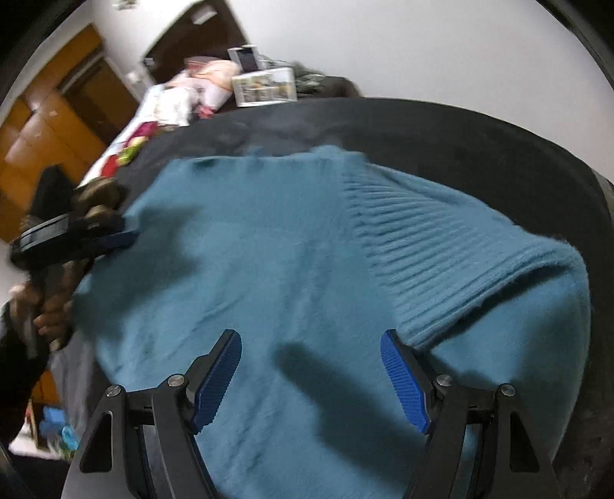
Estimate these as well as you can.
Quick one: the surface at [360, 397] or the surface at [451, 180], which is farther out from the camera?
=> surface at [451, 180]
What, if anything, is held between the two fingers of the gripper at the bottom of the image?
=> Nothing is held between the two fingers of the gripper.
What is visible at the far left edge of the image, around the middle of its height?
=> A hand and a dark mechanical device
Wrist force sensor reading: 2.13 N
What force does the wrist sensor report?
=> The wrist sensor reports a force of 2.13 N.
which one is more distant the surface at [180, 86] or the surface at [170, 442]
=> surface at [180, 86]
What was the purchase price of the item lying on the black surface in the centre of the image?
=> The purchase price cannot be determined from the photo.
Which sits further from the lens, the surface at [204, 400] or the sweater located at [276, 261]?
=> sweater located at [276, 261]
